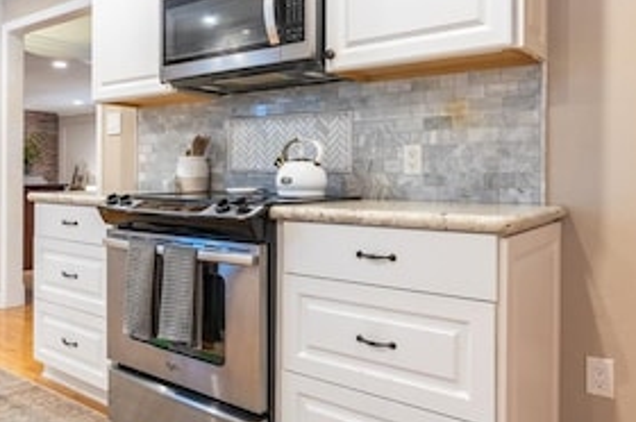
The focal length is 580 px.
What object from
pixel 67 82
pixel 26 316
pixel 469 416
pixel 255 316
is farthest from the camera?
pixel 67 82

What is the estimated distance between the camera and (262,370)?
6.15 feet

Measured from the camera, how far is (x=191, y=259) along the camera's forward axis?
1.93 metres

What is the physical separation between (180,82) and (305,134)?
581mm

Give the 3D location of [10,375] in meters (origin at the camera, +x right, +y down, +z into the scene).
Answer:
(-1.58, 0.84, 2.77)

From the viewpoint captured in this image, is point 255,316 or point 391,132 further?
point 391,132

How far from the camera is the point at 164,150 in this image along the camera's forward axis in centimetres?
298

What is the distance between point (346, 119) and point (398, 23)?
0.51m

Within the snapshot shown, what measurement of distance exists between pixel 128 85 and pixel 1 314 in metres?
2.34

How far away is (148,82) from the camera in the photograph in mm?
2577

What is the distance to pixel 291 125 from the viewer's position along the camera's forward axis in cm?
252

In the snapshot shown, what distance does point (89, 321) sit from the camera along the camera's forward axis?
2476mm

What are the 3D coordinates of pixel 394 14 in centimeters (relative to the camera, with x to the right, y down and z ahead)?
(23, -65, 196)

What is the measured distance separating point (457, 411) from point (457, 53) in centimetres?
103

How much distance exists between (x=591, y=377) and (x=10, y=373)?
8.36 feet

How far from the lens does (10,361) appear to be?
9.76ft

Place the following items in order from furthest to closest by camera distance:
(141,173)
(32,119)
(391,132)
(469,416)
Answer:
(32,119), (141,173), (391,132), (469,416)

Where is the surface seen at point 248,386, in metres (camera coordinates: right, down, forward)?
(-0.24, 0.56, 1.89)

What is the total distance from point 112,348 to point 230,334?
2.16 feet

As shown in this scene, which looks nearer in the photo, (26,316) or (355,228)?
(355,228)

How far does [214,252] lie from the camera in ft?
6.22

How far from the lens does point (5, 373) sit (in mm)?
2795

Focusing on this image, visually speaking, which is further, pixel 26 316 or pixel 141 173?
pixel 26 316
